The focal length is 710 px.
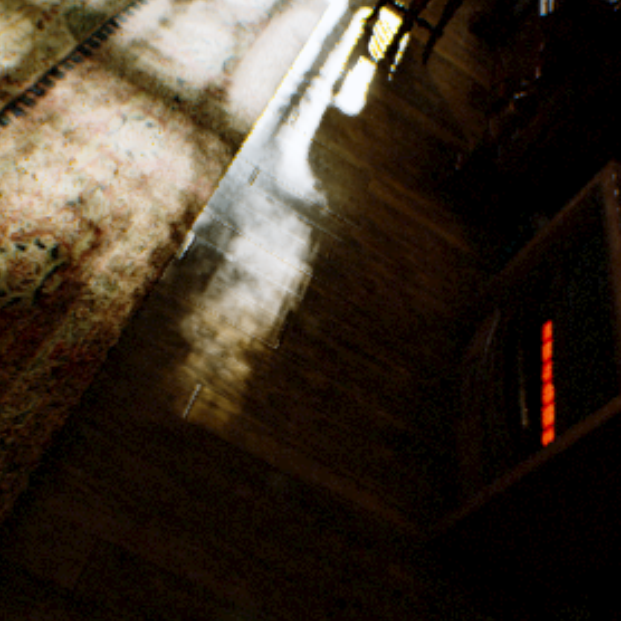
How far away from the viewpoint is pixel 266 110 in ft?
11.5

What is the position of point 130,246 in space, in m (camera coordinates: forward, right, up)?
(2.43, -0.61, 0.20)

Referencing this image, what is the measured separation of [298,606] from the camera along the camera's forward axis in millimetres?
1905

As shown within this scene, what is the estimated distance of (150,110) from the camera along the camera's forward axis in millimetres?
2995

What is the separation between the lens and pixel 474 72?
5176 millimetres

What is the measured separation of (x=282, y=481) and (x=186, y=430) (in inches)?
13.2

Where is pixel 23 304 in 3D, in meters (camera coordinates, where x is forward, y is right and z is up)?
(2.07, -0.84, 0.00)

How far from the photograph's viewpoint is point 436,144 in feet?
13.7

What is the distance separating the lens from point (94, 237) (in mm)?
2384

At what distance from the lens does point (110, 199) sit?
8.35 feet

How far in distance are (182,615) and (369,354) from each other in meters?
1.30

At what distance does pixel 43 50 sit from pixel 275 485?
6.42ft

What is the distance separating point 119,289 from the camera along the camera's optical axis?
229 centimetres

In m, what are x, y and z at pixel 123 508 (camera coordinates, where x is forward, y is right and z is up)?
(1.85, -0.50, -0.54)

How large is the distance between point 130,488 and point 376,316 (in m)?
1.34

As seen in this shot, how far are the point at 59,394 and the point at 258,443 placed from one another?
0.62 metres

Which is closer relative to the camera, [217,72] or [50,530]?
[50,530]

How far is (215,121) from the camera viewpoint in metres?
3.17

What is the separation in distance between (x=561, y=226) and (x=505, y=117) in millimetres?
1135
